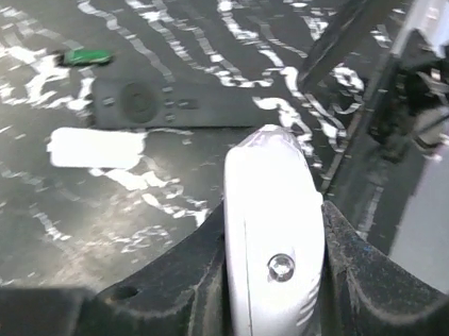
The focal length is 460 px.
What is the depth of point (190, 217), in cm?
39.1
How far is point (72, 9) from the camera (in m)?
0.35
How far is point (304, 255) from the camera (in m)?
0.09
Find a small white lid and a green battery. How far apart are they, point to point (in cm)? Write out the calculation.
Small white lid: at (84, 148), depth ≈ 34.3 cm
Green battery: at (75, 57), depth ≈ 34.3 cm
Difference in the image plane ≈ 6.8 cm
Depth difference = 34.3 − 34.3 = 0.0 cm
Straight-line distance = √(difference in the image plane² + depth difference²) = √(6.8² + 0.0²) = 6.8 cm
